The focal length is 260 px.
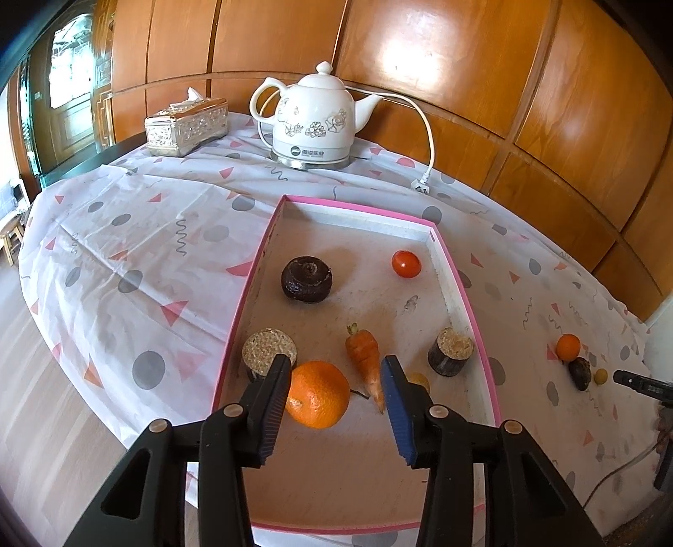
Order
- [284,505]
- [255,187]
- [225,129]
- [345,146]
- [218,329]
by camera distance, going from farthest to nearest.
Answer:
[225,129]
[345,146]
[255,187]
[218,329]
[284,505]

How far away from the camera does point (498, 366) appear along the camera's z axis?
21.4cm

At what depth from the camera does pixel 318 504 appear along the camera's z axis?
11.8 cm

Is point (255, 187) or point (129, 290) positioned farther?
point (255, 187)

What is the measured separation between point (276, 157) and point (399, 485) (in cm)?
49.3

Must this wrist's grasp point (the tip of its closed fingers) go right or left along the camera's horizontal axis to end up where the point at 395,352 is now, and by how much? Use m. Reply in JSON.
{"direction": "right", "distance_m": 0.050}

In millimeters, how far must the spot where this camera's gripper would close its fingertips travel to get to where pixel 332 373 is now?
19

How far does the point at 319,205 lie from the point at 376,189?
12.2cm

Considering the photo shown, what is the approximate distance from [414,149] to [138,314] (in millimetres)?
546

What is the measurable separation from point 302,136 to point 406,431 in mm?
427

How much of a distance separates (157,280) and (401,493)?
26.9 centimetres

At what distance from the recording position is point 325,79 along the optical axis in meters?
0.324

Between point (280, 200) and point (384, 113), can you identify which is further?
point (384, 113)

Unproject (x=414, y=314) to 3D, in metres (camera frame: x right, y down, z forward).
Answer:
(0.074, 0.020, 0.231)

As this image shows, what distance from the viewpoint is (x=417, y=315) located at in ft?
0.762

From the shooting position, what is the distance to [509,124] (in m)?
0.337

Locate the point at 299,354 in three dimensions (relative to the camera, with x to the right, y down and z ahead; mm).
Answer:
(-25, 45, 186)

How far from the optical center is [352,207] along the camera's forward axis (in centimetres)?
29.0

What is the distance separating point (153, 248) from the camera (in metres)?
0.233

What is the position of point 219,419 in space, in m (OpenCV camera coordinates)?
(-0.034, 0.037, 0.064)

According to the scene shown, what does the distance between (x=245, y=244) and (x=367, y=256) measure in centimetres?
13.1

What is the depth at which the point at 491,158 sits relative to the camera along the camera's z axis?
403 mm

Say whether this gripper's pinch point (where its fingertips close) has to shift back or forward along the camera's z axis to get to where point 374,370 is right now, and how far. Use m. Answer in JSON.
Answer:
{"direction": "forward", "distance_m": 0.043}

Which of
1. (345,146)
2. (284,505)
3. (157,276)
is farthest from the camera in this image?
(345,146)

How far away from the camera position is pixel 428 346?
0.691 feet

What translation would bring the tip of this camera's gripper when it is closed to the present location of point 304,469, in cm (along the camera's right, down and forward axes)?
(-1.8, 7.4, 0.2)

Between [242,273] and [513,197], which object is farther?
[513,197]
